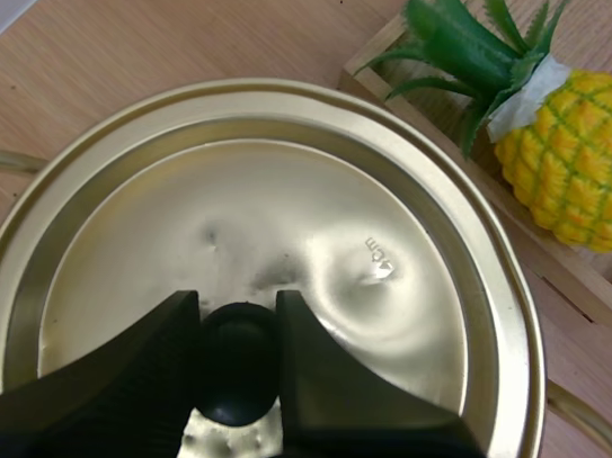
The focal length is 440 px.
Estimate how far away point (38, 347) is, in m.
0.14
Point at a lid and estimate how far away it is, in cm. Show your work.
Position in the image: (244, 189)
Edges: (3, 225), (525, 292)
Apparent size = sqrt((525 - 3)^2 + (292 - 225)^2) = 526 px
Physical size ≈ 16.1 cm
Distance from the camera = focal length * physical size / apparent size = 440 * 16.1 / 526 = 13.5 cm
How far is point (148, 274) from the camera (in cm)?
14.0
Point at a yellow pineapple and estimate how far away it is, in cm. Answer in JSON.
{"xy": [561, 123], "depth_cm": 14.9}
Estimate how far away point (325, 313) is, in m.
0.13
